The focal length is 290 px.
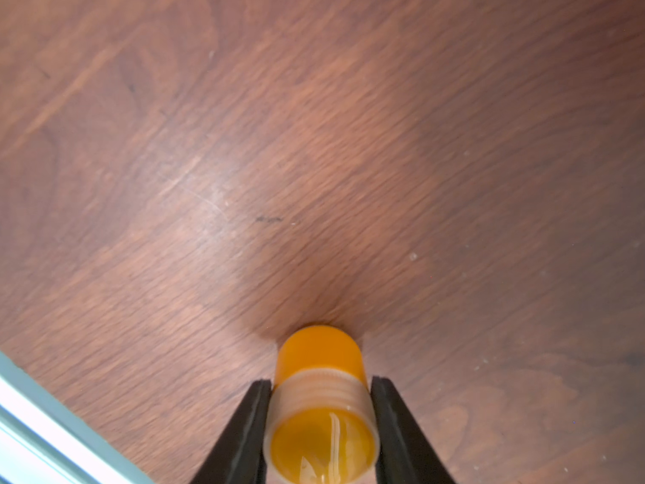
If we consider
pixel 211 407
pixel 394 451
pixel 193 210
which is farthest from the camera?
pixel 211 407

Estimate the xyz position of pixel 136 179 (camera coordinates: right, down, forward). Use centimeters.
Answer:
(-5.8, -1.8, 9.1)

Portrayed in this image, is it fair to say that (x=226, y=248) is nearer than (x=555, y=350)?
Yes

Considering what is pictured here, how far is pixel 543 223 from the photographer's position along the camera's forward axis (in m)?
0.103

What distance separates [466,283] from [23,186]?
152 millimetres

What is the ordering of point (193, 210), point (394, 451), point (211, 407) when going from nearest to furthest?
point (394, 451), point (193, 210), point (211, 407)

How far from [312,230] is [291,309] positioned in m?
0.030

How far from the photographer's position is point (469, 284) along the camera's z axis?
0.358 feet

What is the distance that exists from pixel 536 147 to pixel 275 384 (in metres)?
0.112

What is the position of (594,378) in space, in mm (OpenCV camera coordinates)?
(122, 57, 129)

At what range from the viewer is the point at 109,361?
0.113 metres

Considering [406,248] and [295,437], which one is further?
[406,248]

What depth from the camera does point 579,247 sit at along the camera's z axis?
0.353 feet

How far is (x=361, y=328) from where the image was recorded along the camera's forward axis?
0.366 ft

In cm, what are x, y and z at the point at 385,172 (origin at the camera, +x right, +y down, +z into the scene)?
(2.1, -2.2, 9.4)

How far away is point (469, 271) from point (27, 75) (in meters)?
0.151

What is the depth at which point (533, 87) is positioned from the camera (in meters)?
0.089

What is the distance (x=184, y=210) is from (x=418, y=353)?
10.2cm

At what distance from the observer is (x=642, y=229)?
0.107 metres

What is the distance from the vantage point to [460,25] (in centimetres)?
8.2

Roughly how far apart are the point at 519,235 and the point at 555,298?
0.107ft

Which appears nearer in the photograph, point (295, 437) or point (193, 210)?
point (295, 437)

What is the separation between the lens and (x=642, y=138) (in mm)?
96
